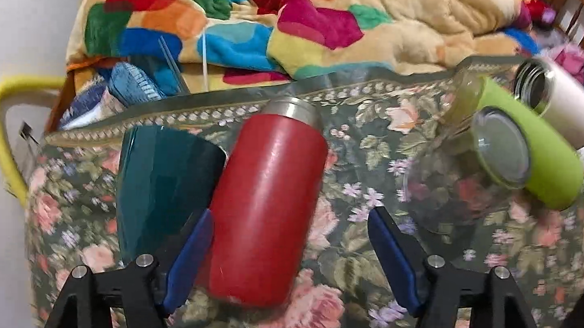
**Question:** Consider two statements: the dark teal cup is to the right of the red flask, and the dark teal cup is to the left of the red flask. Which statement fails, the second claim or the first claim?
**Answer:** the first claim

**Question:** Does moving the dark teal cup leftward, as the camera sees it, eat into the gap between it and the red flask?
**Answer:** no

